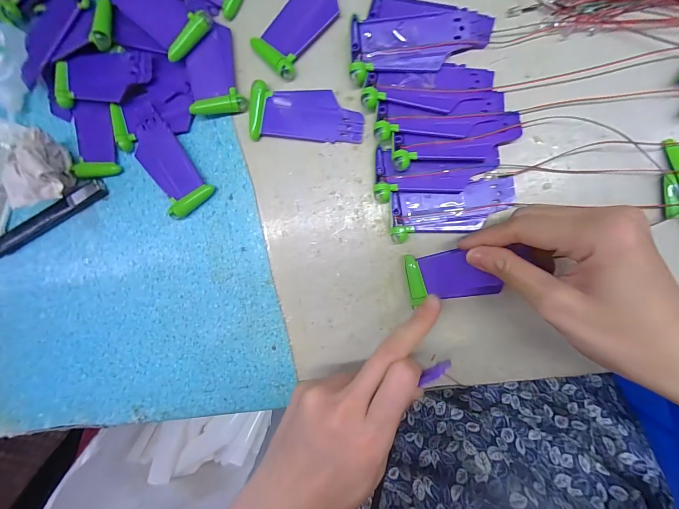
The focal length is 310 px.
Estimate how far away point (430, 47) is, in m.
0.22
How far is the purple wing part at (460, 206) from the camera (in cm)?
23.4
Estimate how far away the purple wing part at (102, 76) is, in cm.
25.5
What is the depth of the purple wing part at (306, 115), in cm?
24.4
